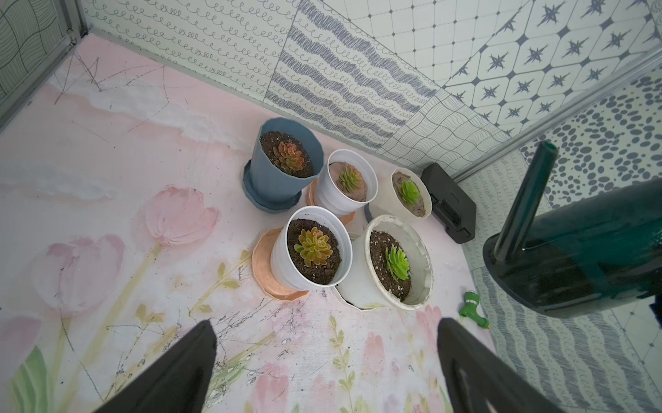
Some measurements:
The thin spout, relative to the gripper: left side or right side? Right
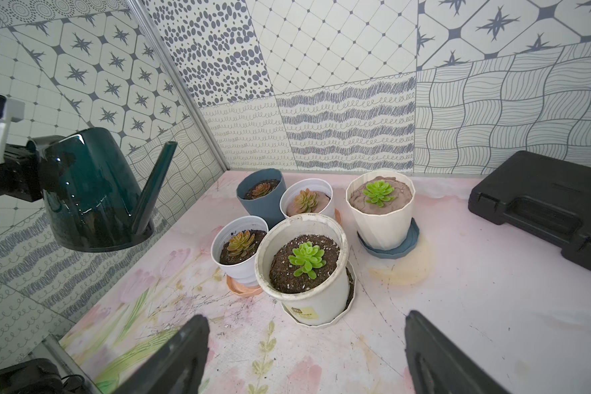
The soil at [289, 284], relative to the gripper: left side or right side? Left
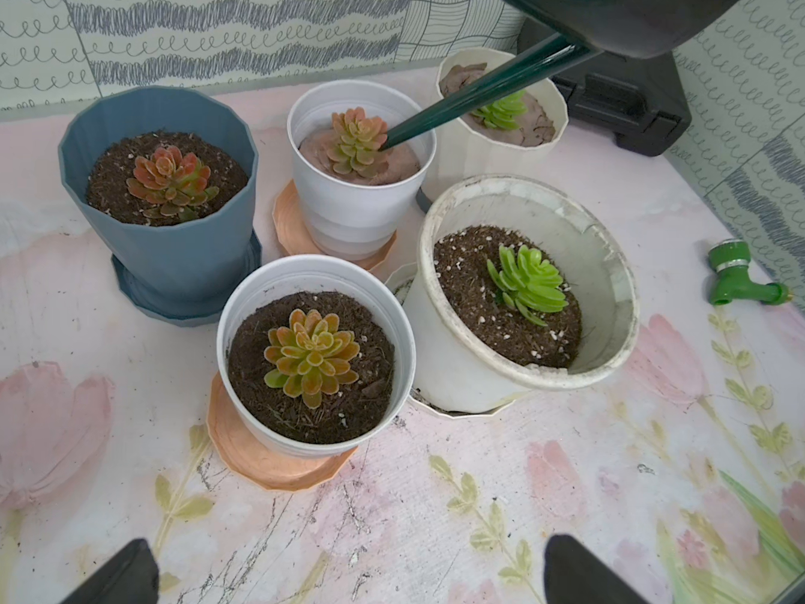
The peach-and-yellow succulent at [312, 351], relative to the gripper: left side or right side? Left
